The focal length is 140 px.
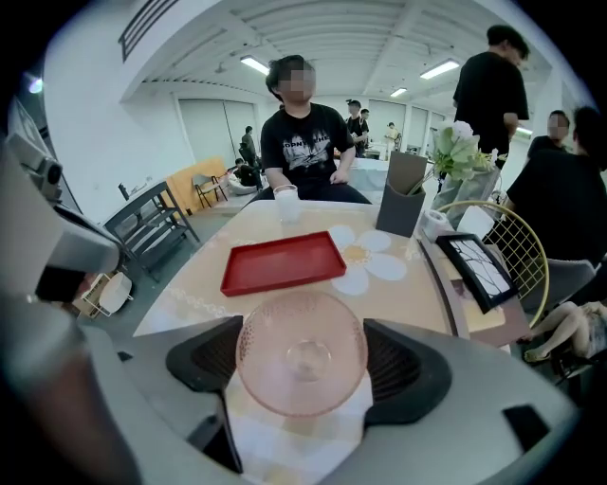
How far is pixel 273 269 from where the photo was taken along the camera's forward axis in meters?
0.24

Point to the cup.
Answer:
[302, 353]

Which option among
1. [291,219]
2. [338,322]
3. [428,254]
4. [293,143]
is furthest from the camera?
[293,143]

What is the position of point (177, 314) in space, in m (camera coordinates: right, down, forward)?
(-0.212, 0.115, 0.179)

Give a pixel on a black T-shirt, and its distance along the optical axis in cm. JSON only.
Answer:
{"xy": [305, 143], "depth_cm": 64.0}

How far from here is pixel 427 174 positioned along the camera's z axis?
231mm

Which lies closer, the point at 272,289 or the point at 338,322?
the point at 338,322

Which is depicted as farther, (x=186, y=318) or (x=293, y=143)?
(x=293, y=143)

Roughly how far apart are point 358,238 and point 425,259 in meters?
0.14

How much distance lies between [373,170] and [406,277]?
5.608ft

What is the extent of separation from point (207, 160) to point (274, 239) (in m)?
3.40

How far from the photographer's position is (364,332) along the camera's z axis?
0.07 m

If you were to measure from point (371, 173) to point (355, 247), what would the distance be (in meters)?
1.67

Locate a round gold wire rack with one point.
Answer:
(521, 249)

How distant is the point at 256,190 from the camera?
2.92 metres

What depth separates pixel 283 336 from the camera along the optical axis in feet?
0.25

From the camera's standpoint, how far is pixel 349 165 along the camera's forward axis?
0.75 m

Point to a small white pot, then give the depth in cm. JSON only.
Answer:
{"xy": [285, 202], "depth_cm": 31.7}

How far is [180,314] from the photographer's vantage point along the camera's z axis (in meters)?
0.18

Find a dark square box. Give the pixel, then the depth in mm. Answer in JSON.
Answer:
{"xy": [403, 207], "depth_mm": 253}

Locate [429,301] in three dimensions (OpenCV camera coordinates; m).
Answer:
(0.188, 0.085, 0.166)

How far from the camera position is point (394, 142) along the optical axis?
341.2cm

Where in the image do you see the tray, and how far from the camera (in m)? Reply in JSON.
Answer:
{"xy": [283, 264], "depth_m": 0.247}
